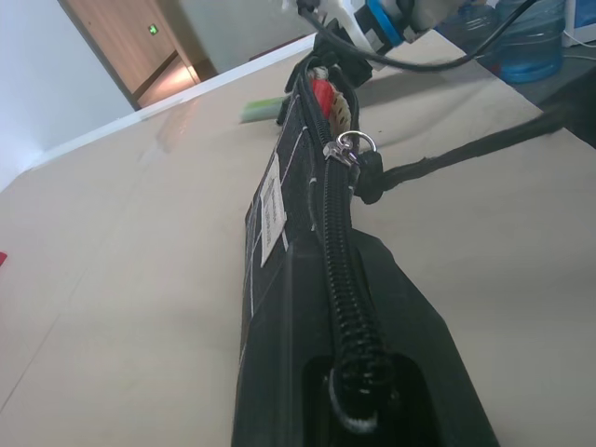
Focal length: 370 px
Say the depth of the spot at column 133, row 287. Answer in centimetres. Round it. Looks like 30 cm.
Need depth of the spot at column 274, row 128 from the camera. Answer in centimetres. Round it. 41 cm from the camera.
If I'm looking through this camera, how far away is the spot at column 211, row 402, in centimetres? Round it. Looks like 19 cm.
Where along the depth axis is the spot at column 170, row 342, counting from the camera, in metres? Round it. The depth is 0.23 m.
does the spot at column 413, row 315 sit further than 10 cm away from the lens no
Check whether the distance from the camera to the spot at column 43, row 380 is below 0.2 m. no
